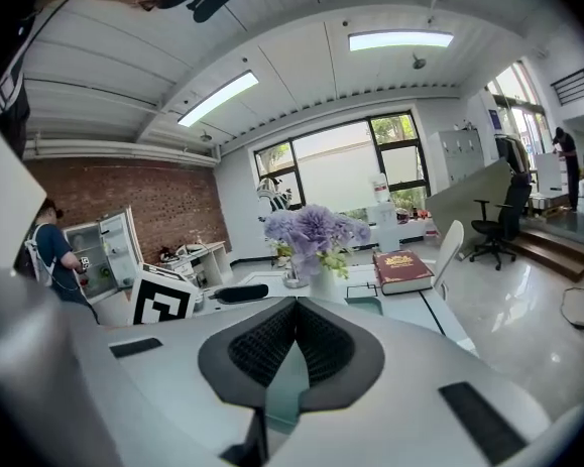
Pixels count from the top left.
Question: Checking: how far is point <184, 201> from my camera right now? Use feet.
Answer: 9.0 feet.

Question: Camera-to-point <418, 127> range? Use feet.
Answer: 6.6 feet.

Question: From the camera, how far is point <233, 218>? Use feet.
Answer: 11.8 feet.

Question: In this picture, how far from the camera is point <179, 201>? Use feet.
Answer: 8.6 feet.

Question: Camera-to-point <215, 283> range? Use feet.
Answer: 9.3 feet.

